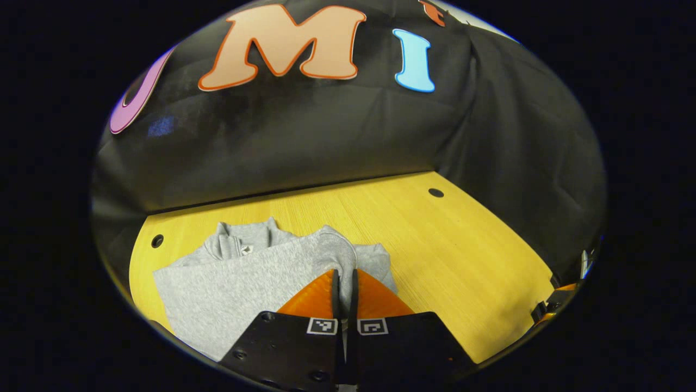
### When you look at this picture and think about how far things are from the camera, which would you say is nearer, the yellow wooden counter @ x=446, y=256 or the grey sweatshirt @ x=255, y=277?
the grey sweatshirt

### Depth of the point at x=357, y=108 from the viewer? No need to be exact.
~367 mm

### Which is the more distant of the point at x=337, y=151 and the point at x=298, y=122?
the point at x=337, y=151

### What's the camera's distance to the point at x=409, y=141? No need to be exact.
~486 mm

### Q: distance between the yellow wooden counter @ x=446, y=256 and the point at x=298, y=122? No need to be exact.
~448 mm

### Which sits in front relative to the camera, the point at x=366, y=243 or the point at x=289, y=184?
the point at x=366, y=243

